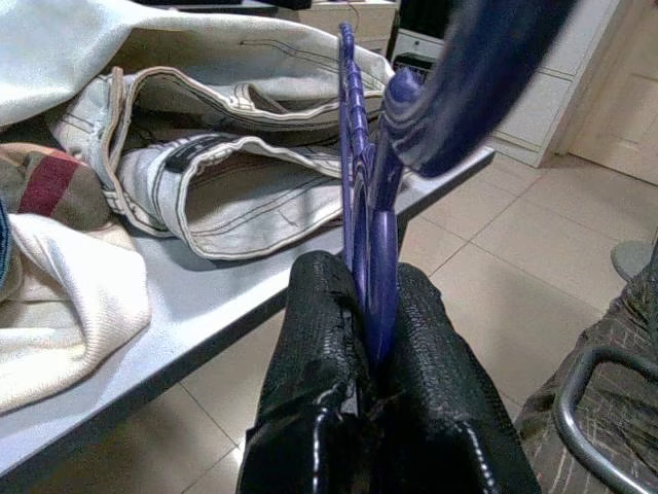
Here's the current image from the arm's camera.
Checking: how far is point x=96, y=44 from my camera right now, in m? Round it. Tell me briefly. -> From the lens, point x=96, y=44 is about 0.26 meters away.
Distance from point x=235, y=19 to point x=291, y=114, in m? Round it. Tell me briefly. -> The segment joining point x=291, y=114 and point x=235, y=19 has a length of 0.09 meters.
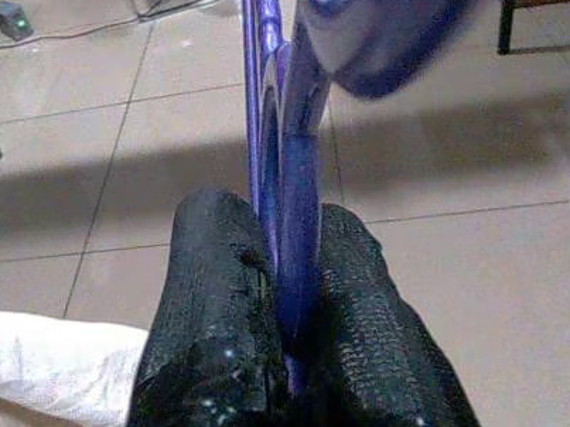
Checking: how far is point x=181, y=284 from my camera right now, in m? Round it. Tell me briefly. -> From the lens, point x=181, y=284 is about 0.07 meters away.
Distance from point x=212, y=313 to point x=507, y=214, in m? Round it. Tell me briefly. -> The segment joining point x=507, y=214 and point x=212, y=313 has a length of 1.07 meters.
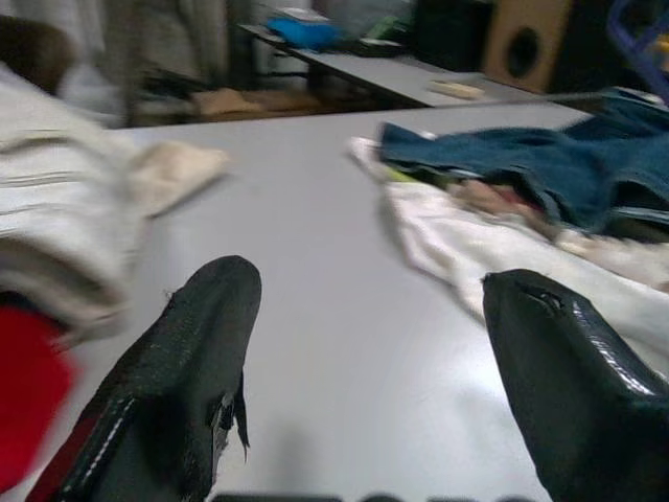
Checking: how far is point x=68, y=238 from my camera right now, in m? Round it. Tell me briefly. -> From the lens, point x=68, y=238 is about 0.23 meters away.
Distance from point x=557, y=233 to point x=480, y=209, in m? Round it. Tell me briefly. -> The segment joining point x=480, y=209 and point x=557, y=233 has a length of 0.07 meters.
